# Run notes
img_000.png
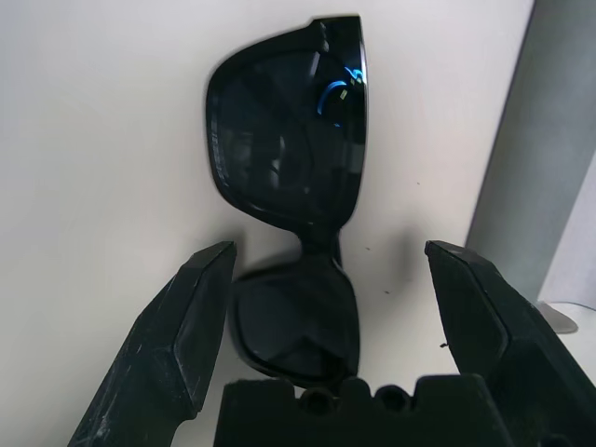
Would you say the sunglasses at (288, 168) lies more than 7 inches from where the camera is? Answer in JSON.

{"answer": false}

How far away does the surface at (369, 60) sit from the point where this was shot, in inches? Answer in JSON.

{"answer_in": 5.0}

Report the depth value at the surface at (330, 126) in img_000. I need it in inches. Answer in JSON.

{"answer_in": 4.8}

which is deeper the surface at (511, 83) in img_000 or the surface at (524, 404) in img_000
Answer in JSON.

{"answer": "surface at (511, 83) in img_000"}

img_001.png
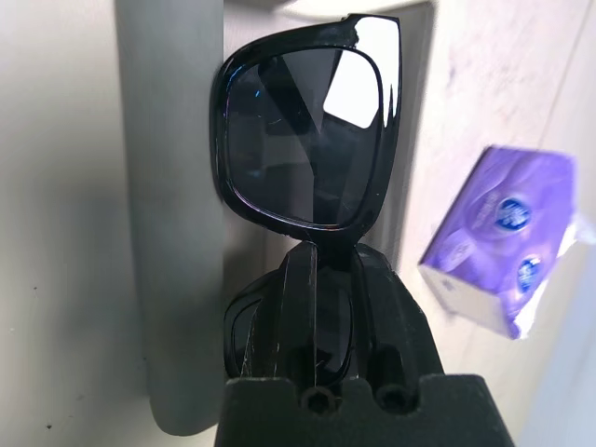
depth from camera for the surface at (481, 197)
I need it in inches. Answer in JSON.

{"answer_in": 10.8}

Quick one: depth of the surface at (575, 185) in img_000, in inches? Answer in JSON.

{"answer_in": 5.2}

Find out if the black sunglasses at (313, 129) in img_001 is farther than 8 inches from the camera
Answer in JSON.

{"answer": false}

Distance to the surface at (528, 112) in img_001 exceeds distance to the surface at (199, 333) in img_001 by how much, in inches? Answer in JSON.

{"answer_in": 8.7}

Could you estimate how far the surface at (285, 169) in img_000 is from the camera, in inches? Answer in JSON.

{"answer_in": 5.0}

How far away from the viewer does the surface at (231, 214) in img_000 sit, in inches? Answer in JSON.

{"answer_in": 5.4}

